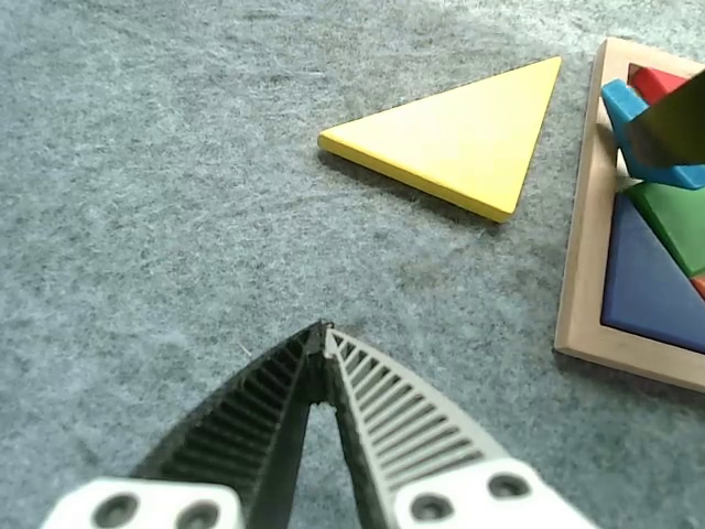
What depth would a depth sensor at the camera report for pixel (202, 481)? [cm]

8.1cm.

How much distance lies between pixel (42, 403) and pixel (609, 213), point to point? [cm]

18.2cm.

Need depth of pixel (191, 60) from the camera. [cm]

17.3cm.

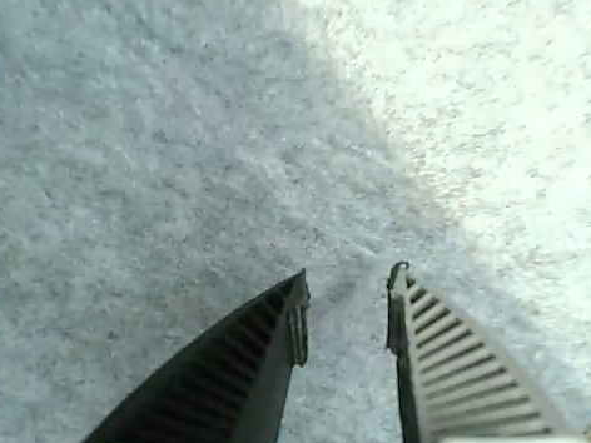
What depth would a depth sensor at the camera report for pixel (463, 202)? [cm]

15.0cm.

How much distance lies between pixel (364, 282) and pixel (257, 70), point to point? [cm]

6.8cm.

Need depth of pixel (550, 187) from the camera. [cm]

14.6cm.

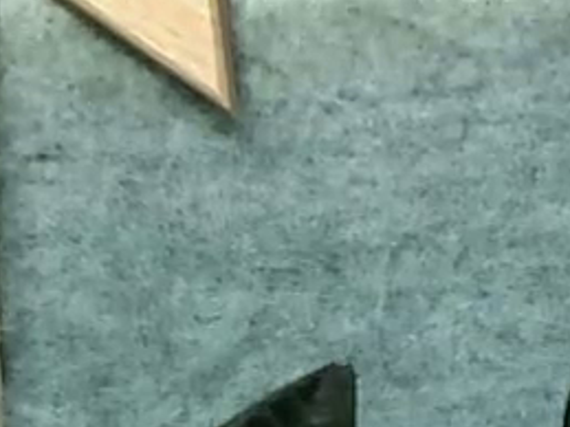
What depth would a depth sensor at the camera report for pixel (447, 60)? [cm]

17.2cm.

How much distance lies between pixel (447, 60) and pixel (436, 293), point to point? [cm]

4.1cm.

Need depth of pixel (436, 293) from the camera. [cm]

16.6cm.

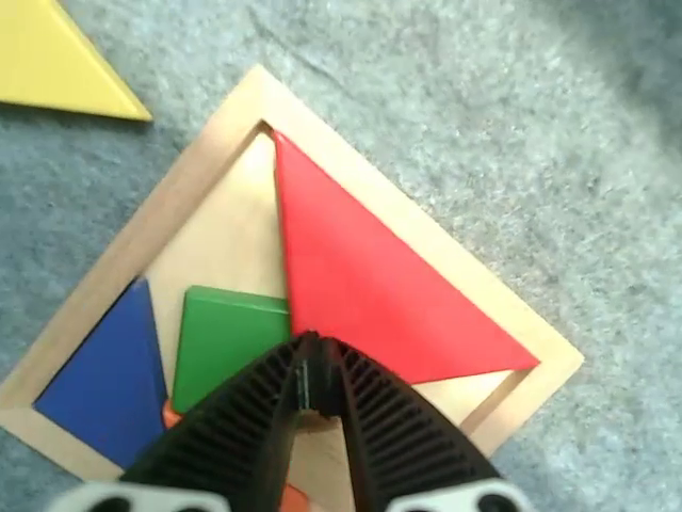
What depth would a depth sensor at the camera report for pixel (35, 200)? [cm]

12.9cm.

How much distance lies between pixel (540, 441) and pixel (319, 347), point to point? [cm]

8.4cm.

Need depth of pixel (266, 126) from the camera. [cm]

12.3cm.

